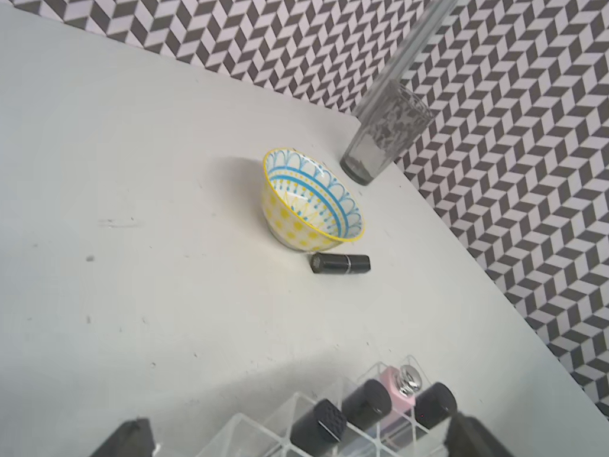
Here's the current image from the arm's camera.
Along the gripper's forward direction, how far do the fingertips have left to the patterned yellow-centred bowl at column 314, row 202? Approximately 33.7 cm.
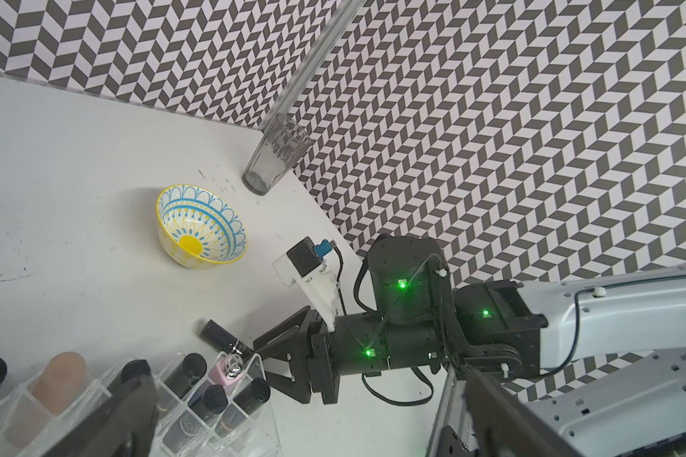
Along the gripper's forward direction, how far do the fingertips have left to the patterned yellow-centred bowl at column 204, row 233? Approximately 32.1 cm.
